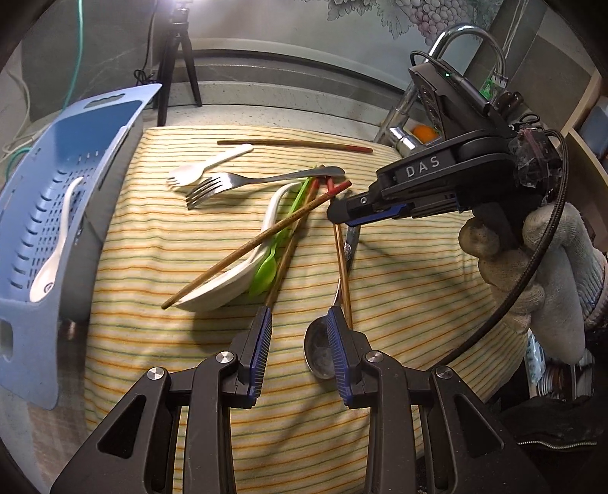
Prompt: Say how far the spot at pixel x=299, y=112 is from the spot at pixel x=300, y=86. I need it in millimetres. Roughly is fine. Spell it out.
Response: Fifty-seven millimetres.

Prompt: Please identify which of the spot at pixel x=299, y=112 and the spot at pixel x=321, y=142 is nearest the camera.
Response: The spot at pixel x=321, y=142.

Prompt: If I'm looking through this camera, how far away is the spot at pixel x=404, y=110, in millimetres? Roughly is fine. Spell it out.
Response: Three hundred seventeen millimetres.

